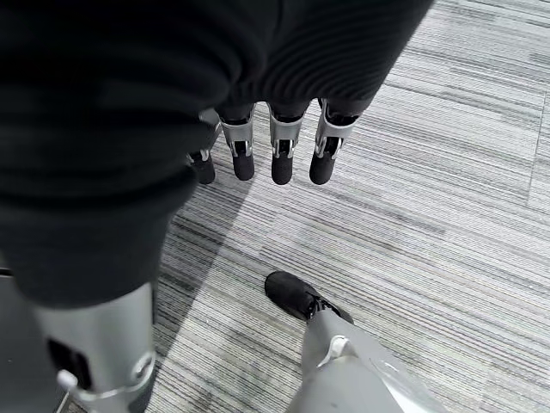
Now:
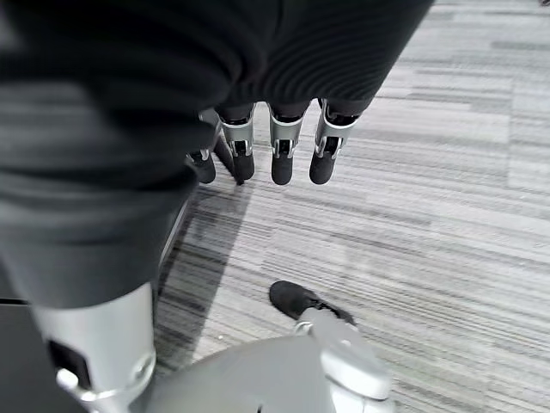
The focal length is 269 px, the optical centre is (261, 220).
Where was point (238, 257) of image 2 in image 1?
[235, 239]
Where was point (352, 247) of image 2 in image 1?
[360, 245]
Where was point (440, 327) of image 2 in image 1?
[440, 340]
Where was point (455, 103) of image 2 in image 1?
[486, 110]
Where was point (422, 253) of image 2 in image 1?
[432, 262]
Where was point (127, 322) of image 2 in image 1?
on the gripper
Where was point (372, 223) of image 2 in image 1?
[384, 223]
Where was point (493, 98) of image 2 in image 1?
[525, 112]
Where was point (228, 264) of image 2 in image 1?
[223, 245]
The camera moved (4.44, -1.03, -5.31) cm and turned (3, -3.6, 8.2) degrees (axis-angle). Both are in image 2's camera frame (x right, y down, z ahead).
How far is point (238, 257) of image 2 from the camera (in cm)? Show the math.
Same point in image 1: (235, 239)
Lens distortion: small
With the camera's turn undone = (235, 239) rotated by (-3, 3.6, -8.2) degrees = (256, 255)
Parallax in x = 256 - 238 = 18 px
Pixels from centre = 256 - 261 = -5 px
Depth = (focal length * move right - pixels from centre * move ahead) / parallax = (269 * 4.44 - (-5) * (-5.31)) / 18 = (1194.36 - 26.55) / 18 = 1167.81 / 18 = 64.9 cm
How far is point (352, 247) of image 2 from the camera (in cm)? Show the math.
Same point in image 1: (360, 245)
Lens distortion: small
With the camera's turn undone = (360, 245) rotated by (-3, 3.6, -8.2) degrees = (384, 244)
Parallax in x = 384 - 352 = 32 px
Pixels from centre = 384 - 261 = 123 px
Depth = (focal length * move right - pixels from centre * move ahead) / parallax = (269 * 4.44 - 123 * (-5.31)) / 32 = (1194.36 - (-653.13)) / 32 = 1847.49 / 32 = 57.7 cm
